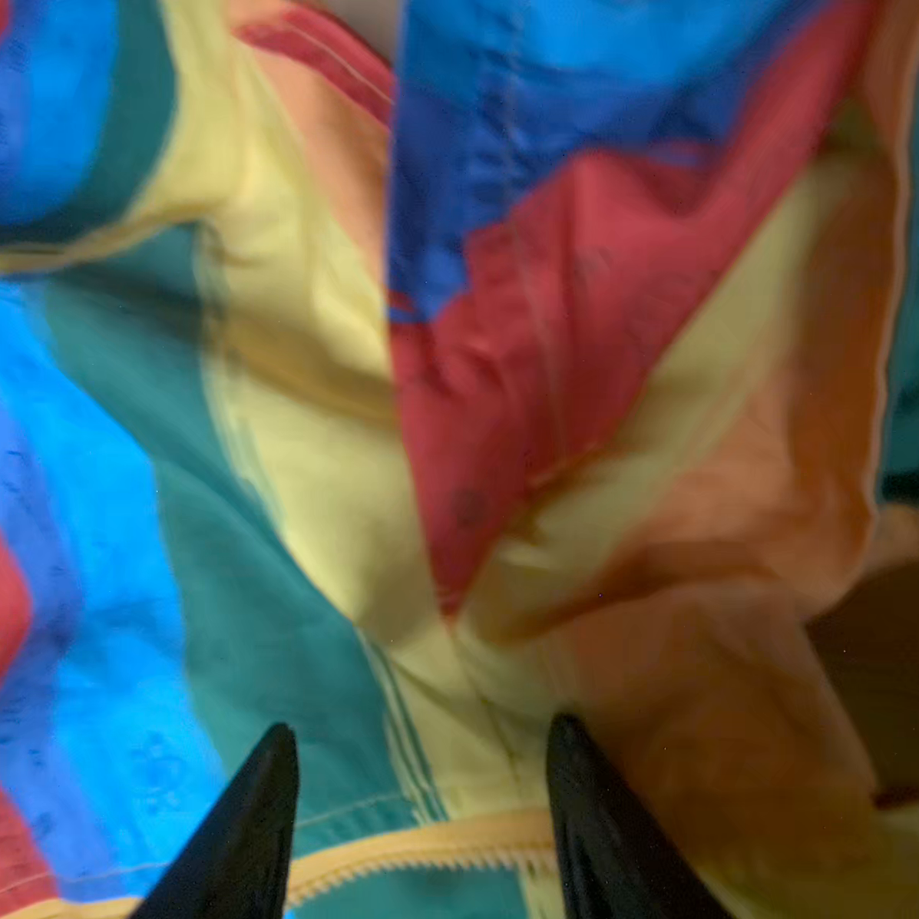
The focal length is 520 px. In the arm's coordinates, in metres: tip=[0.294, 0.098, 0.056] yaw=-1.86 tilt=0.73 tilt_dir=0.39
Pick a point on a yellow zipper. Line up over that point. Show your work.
Yellow zipper: pixel (506, 839)
Going straight down, the gripper lands at: (436, 726)
Error right in the picture: about 0.012 m
Error up in the picture: about -0.019 m
Picture right, in the arm's axes = (cos(yaw), sin(yaw)) = (cos(-1.86), sin(-1.86)) = (-0.285, -0.958)
Picture up, in the arm's axes = (-sin(yaw), cos(yaw)) = (0.958, -0.285)
Move = error right * picture right + error up * picture up = 0.012 * (-0.285, -0.958) + (-0.019) * (0.958, -0.285) = (-0.022, -0.006) m
Goal = tip + move = (0.294, 0.098) + (-0.022, -0.006) = (0.272, 0.092) m
Distance to move = sqrt((-0.022)^2 + (-0.006)^2) = 0.023 m
Lined up to begin with (within 0.02 m)? 0.023 >= 0.02, so no
